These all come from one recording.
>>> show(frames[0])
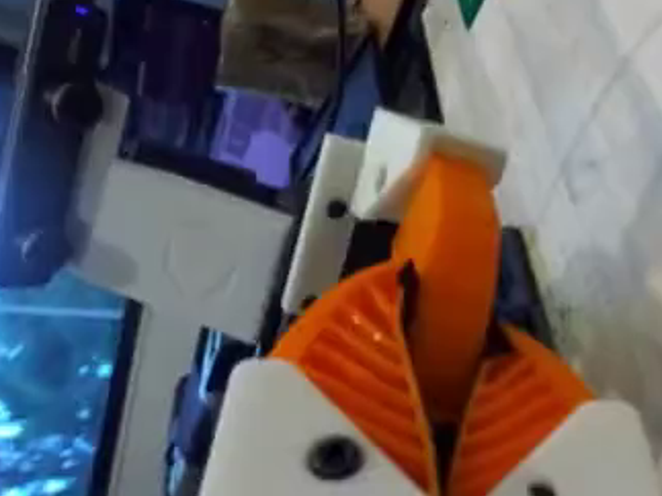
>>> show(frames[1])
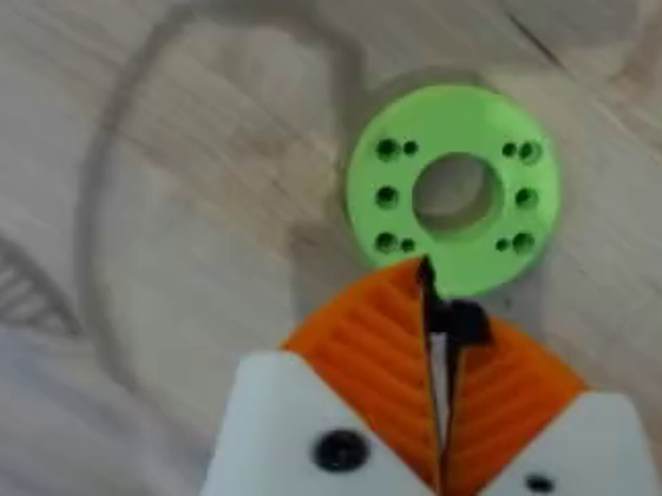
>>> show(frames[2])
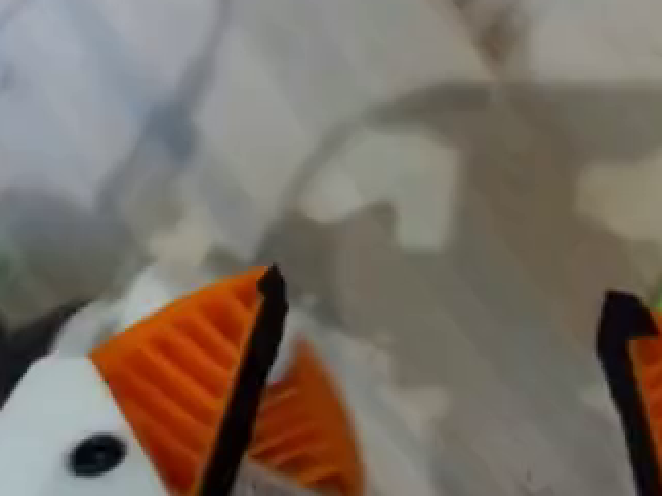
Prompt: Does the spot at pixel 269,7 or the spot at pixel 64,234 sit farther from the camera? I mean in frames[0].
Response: spot at pixel 269,7

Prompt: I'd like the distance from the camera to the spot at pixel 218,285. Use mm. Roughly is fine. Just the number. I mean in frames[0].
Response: 330

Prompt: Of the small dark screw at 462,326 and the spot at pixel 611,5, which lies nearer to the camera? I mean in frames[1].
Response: small dark screw at 462,326

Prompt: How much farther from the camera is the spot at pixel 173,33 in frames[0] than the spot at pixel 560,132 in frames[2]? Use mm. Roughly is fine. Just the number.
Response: 1599

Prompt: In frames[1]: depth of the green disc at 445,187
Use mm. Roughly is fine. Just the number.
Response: 311

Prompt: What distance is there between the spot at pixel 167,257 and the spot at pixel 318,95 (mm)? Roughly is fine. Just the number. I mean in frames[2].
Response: 118

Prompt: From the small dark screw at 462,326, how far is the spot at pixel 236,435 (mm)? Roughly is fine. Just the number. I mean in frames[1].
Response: 61

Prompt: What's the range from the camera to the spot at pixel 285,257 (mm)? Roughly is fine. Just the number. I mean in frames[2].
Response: 401

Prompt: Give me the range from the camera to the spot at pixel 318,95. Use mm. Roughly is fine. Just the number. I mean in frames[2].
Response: 384

